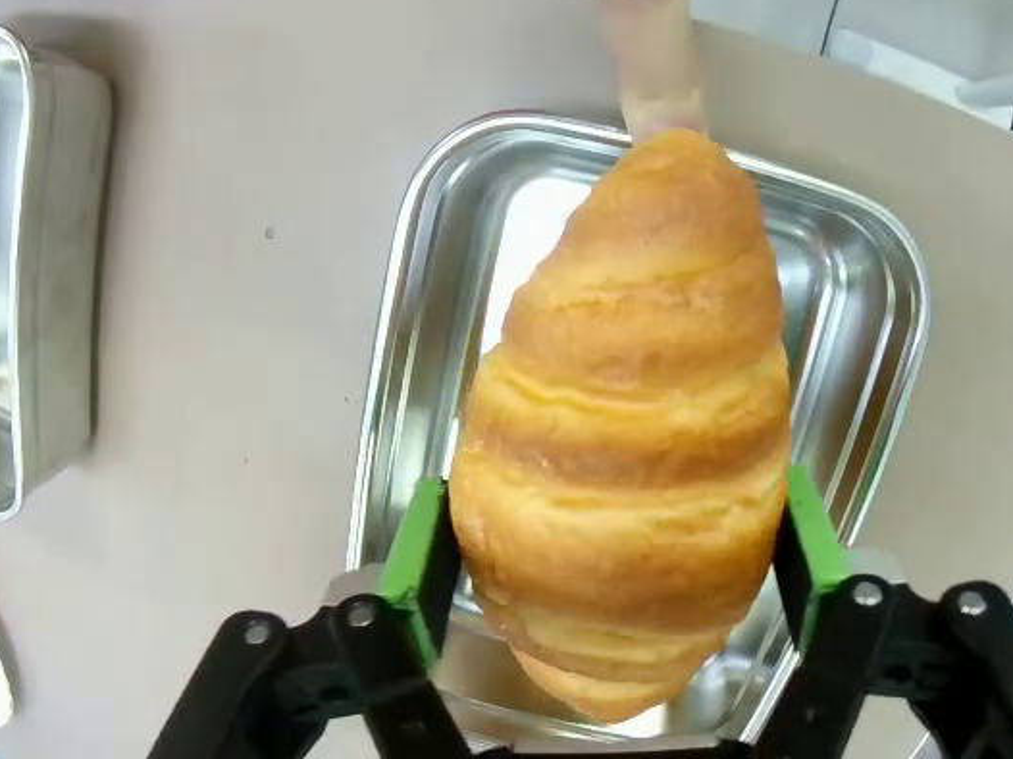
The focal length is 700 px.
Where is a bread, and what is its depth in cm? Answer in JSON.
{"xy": [624, 442], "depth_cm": 10.2}
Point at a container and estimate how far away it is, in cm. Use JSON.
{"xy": [33, 112], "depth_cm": 16.1}
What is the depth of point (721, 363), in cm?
10.5
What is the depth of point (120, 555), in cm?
25.4
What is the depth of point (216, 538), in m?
0.243
